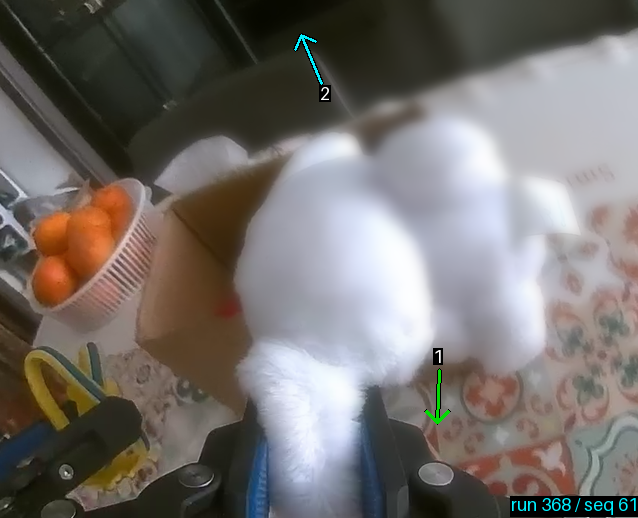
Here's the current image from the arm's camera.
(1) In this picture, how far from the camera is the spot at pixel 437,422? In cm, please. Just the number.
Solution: 32.8
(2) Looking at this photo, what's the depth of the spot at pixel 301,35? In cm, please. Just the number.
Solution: 284.1
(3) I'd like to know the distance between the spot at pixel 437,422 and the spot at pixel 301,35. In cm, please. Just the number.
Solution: 300.8
